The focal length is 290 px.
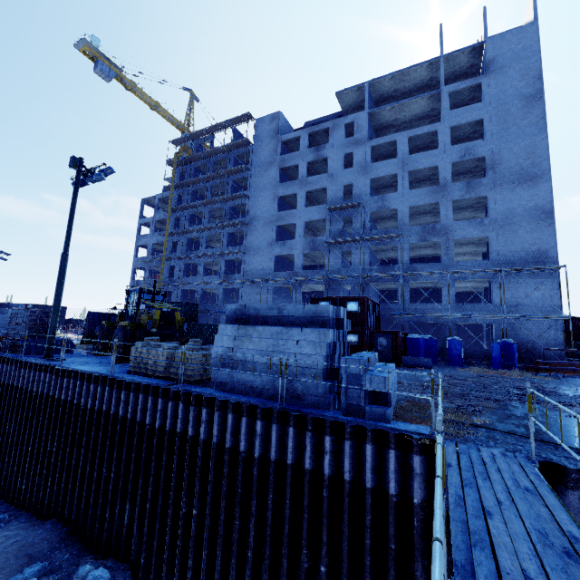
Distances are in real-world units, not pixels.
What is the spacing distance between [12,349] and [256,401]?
58.8ft

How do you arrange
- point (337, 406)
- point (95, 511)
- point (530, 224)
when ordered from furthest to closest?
point (530, 224), point (95, 511), point (337, 406)

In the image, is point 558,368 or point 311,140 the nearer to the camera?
point 558,368

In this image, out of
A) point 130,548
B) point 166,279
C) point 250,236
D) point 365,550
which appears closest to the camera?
point 365,550

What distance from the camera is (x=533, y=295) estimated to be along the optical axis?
24562mm

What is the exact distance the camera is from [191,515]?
8.73 meters

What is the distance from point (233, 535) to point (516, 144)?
3559cm

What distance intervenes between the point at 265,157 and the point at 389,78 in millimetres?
17470

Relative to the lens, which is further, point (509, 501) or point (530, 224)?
point (530, 224)

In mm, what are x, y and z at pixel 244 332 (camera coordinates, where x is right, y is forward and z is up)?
(-1509, 9562, -1390)

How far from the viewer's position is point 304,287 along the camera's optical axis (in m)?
39.7

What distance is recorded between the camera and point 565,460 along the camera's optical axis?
5.54 m

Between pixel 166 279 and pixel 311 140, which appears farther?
pixel 166 279

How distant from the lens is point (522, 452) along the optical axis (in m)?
5.77

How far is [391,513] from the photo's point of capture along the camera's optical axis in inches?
246

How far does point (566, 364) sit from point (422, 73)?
33081 mm

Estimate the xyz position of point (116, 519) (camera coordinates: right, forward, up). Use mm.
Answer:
(-5947, 9938, -7872)

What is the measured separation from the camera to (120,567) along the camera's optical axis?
9328 millimetres

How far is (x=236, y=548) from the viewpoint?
7758 mm

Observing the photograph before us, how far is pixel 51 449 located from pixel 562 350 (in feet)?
103

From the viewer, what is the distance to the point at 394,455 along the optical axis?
6.38m

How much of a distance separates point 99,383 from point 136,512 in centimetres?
479

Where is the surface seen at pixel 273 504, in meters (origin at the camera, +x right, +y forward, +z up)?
(-0.43, 7.50, -5.54)
